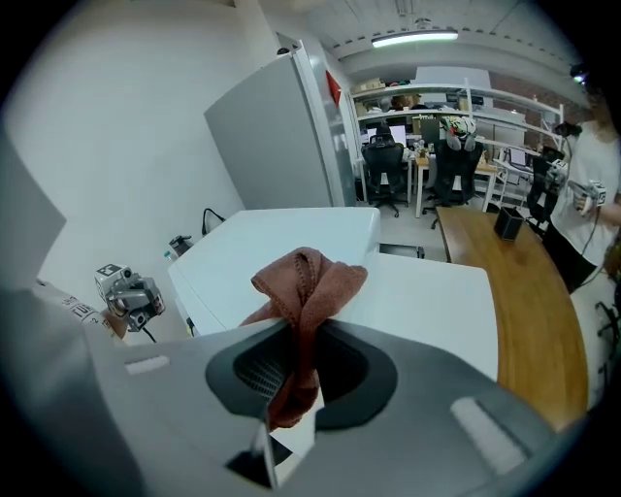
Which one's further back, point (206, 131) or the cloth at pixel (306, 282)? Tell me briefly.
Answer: Looks like point (206, 131).
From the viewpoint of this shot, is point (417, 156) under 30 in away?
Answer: no
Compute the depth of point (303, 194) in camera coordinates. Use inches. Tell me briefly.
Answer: Approximately 24.7 in.
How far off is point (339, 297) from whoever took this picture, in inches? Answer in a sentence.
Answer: The depth is 3.9 in.
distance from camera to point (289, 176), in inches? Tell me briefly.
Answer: About 23.2 in from the camera.
